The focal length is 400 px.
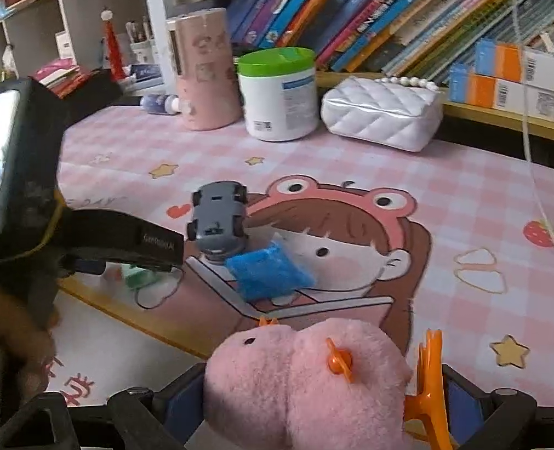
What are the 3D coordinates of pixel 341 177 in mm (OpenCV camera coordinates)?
(63, -48, 406)

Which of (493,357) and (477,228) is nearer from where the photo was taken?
(493,357)

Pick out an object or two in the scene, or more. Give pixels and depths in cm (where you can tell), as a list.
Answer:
- white cable (546, 224)
- car (220, 219): 30.2 cm
- pink plush toy (313, 392): 10.6 cm
- beanbag (269, 268): 27.9 cm

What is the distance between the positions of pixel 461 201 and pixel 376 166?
0.100 m

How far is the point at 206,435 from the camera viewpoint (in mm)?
203

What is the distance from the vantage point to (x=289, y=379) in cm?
11.2

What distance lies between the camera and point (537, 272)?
0.267 metres

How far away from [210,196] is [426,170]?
225 millimetres

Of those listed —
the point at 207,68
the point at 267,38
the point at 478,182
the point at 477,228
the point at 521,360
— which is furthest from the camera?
the point at 267,38

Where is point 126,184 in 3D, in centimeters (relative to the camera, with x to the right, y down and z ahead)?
(-17.9, -5.1, 46.4)

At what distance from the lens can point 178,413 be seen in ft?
0.331

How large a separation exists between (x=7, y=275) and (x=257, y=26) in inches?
22.60

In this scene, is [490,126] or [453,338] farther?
[490,126]

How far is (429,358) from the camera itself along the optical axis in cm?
11.4

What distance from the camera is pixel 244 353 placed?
120 millimetres

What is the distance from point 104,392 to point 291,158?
311mm

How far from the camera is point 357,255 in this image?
0.310 metres

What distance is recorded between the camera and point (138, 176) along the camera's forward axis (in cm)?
47.3
